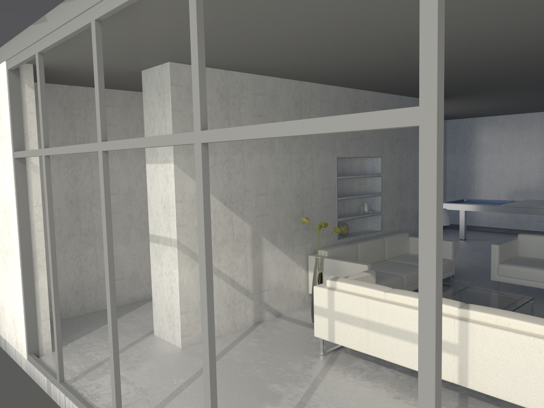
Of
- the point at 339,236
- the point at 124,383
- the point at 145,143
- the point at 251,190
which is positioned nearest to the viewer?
the point at 145,143

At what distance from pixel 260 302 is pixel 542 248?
3573 millimetres

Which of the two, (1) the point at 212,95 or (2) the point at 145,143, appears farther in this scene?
(1) the point at 212,95

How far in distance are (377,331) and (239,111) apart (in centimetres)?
237

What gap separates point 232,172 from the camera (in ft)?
14.8

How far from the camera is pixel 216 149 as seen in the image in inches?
172

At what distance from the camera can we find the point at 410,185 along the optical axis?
672 cm

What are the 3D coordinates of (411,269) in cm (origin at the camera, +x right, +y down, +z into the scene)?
(160, 75, 539)

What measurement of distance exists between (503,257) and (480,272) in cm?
109

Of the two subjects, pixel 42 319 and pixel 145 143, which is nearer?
pixel 145 143

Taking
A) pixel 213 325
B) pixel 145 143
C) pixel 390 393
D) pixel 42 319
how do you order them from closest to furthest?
1. pixel 213 325
2. pixel 145 143
3. pixel 390 393
4. pixel 42 319

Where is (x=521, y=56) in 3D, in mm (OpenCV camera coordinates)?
(2163, -1283, 4085)

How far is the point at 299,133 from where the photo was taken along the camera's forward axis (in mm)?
1520

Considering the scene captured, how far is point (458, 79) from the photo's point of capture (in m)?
5.22

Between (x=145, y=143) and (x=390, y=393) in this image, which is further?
(x=390, y=393)

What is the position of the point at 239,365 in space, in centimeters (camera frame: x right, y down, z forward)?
(-26, 131, 381)

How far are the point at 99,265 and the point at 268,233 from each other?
2013 mm

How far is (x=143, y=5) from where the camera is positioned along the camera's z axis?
2.56 meters

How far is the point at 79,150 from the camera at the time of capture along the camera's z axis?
9.35ft

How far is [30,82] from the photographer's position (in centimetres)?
394

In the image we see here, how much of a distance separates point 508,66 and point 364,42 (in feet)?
6.34

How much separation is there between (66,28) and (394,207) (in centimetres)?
478

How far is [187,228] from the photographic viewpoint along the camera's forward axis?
419 centimetres
